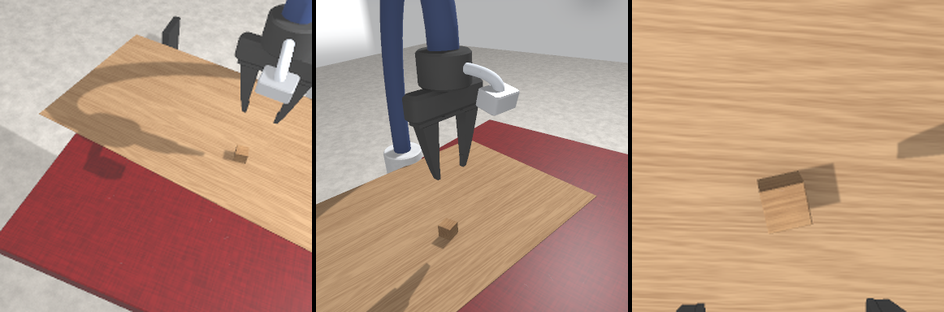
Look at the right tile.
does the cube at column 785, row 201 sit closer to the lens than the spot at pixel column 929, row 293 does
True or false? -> True
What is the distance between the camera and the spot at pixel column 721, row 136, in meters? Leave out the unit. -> 0.23
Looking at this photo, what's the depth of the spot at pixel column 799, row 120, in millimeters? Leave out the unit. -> 234
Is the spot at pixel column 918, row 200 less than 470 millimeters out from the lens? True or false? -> True
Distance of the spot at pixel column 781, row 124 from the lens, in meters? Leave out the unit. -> 0.23
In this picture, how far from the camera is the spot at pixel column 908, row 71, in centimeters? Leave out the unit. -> 24
